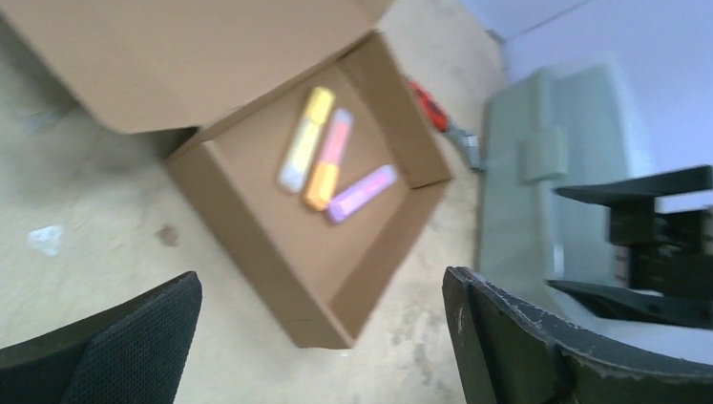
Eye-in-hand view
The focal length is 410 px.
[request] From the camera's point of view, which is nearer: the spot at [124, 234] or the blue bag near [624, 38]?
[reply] I don't see a blue bag.
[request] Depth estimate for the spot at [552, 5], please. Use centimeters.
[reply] approximately 87.4 centimeters
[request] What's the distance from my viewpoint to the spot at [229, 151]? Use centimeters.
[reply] approximately 32.9 centimeters
